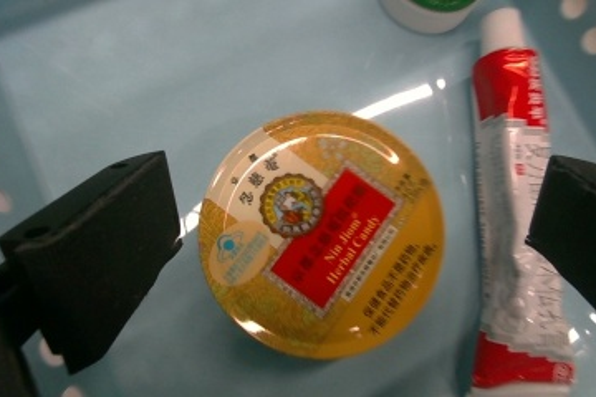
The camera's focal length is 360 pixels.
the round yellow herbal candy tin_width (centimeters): 6.9
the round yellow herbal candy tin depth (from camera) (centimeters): 10.1
